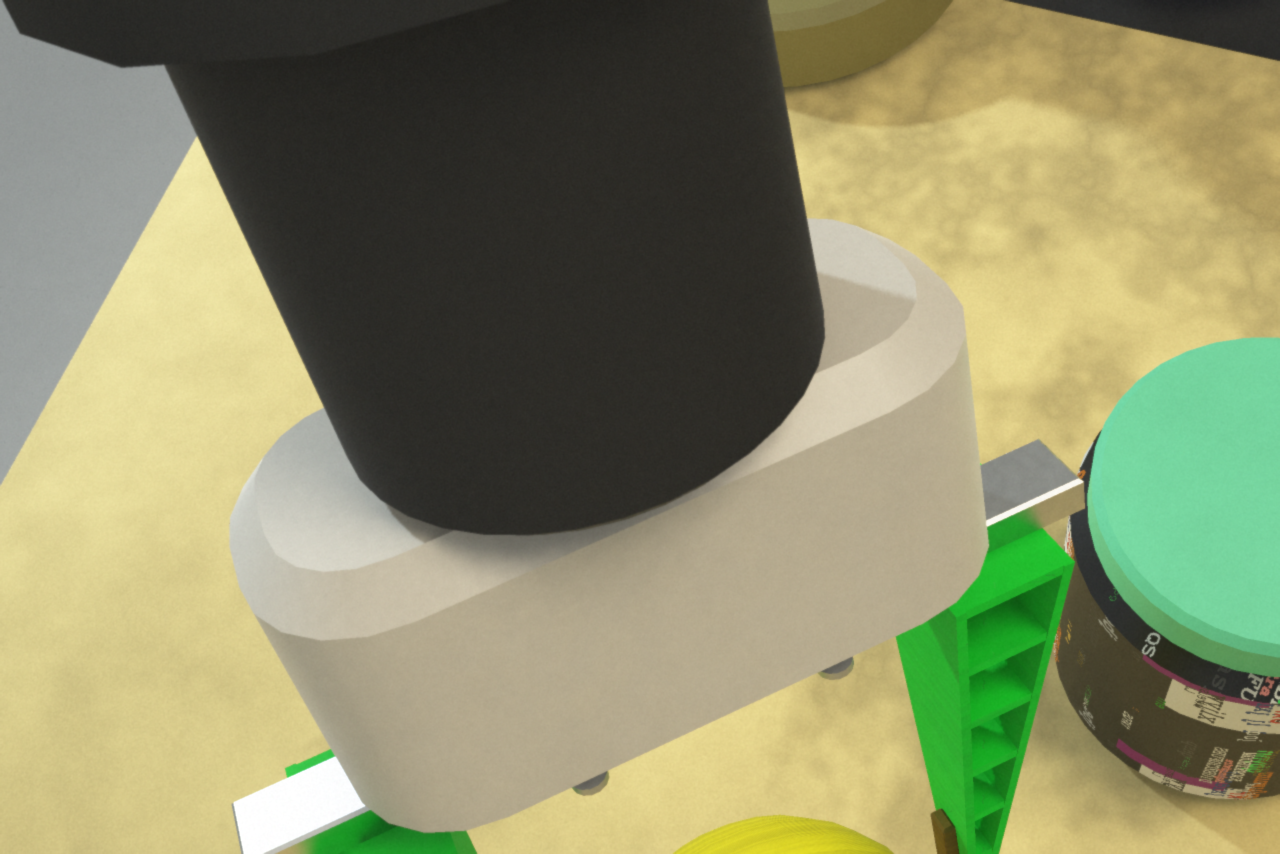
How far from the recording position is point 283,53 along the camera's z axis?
0.105 m

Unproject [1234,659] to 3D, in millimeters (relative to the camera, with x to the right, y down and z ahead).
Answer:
(122, 48, 306)

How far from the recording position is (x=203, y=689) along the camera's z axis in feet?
1.472

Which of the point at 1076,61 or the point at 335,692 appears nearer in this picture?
the point at 335,692

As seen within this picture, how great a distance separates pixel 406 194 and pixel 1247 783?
1.016ft

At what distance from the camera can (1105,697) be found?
0.361 metres

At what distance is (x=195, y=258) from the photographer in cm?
53.4

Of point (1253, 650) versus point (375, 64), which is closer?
point (375, 64)

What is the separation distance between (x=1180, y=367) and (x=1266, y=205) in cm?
16.1

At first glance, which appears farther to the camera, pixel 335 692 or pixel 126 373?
pixel 126 373

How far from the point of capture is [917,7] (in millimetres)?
505

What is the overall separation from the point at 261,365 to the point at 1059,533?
0.265m

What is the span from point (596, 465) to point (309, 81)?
45 mm

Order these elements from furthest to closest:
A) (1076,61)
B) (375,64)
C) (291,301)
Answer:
(1076,61) → (291,301) → (375,64)

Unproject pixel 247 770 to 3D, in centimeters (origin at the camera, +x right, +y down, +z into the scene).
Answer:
(-11.4, 10.0, 43.3)

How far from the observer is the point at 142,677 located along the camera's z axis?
1.491 feet

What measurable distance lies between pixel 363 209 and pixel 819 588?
0.075m

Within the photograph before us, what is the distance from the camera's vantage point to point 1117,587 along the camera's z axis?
0.322 metres

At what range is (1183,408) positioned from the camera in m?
0.327

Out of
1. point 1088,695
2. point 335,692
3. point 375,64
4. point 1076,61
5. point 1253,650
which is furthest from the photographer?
point 1076,61

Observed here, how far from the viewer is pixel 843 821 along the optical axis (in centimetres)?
39.5

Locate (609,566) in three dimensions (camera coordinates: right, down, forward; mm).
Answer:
(-3, 15, 159)

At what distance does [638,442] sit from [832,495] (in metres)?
0.033
